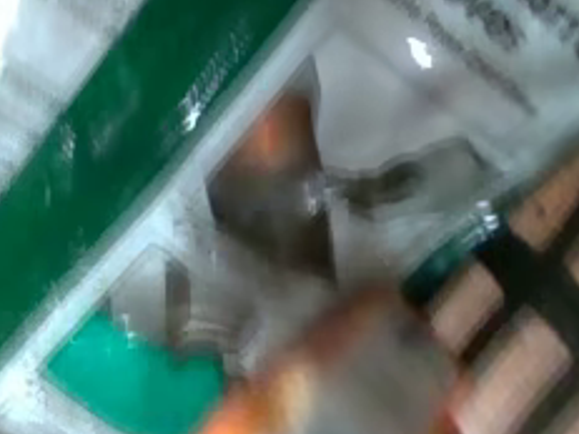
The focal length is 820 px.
<question>Guess how far pixel <256, 327> is from the lens. [cm]</question>
<answer>15.5 centimetres.</answer>
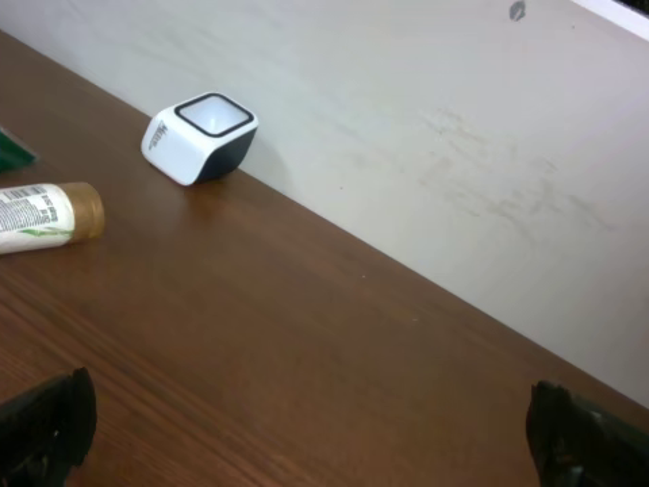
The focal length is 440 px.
<question>Guess how far pixel <445, 34> is from the lens. [cm]</question>
<answer>52.8 centimetres.</answer>
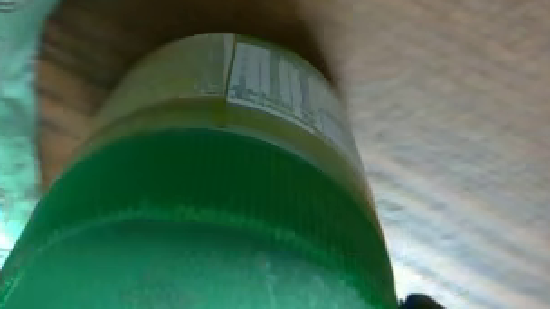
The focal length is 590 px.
<question>Guess how far pixel <147, 112> is from the lens. [cm]</question>
<answer>9.5 centimetres.</answer>
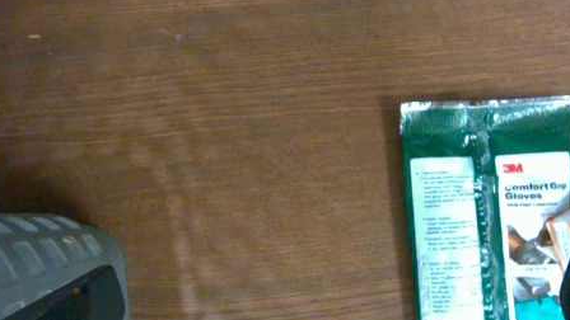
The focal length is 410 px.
<question>Guess how far pixel <370, 71> is from the lens. [cm]</question>
<answer>34.2 centimetres.</answer>
